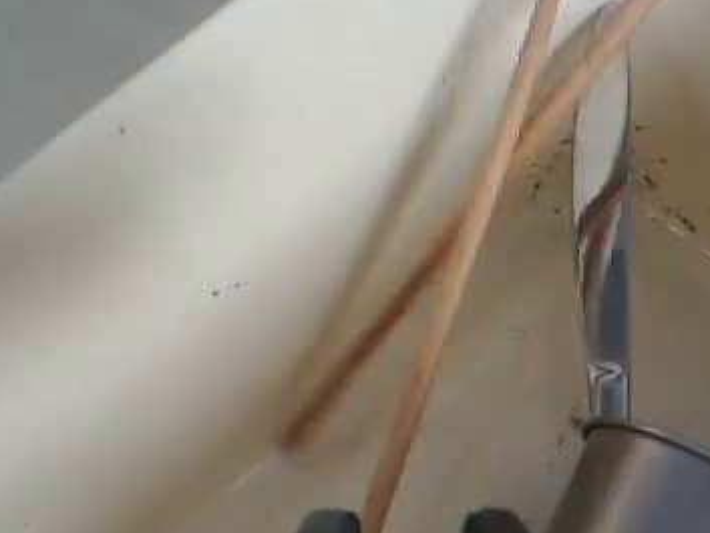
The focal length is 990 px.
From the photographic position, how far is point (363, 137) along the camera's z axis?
0.248 meters

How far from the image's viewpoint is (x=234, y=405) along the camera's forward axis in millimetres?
277

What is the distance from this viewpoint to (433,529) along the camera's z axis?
0.279 metres

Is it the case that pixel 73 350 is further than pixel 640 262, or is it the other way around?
pixel 640 262

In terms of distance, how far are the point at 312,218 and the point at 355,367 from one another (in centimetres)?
6.8

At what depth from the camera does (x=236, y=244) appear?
0.767 ft

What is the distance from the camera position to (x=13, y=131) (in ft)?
1.232

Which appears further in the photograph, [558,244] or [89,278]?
[558,244]

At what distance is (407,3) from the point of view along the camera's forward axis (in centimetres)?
22.9

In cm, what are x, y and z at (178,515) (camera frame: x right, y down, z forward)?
(-5.0, 7.1, 28.5)

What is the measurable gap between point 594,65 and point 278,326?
11.3 cm

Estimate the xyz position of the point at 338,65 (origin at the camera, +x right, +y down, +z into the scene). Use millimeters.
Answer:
(-3, -45, 225)

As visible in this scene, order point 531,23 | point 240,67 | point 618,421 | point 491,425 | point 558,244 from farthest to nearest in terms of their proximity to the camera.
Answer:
point 558,244
point 491,425
point 531,23
point 618,421
point 240,67

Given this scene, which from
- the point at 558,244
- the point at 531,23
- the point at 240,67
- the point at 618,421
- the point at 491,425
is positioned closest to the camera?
the point at 240,67

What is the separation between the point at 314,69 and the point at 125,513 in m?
0.130

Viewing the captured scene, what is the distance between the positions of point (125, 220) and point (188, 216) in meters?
0.017

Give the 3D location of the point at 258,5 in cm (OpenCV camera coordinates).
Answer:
(-1.9, -5.1, 19.7)

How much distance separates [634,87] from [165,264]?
15.1cm

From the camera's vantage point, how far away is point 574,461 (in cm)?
28.5

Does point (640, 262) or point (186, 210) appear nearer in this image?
point (186, 210)

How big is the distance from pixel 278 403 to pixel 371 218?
63 millimetres

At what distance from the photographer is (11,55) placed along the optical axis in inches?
15.54

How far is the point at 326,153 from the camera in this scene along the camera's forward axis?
24.1cm
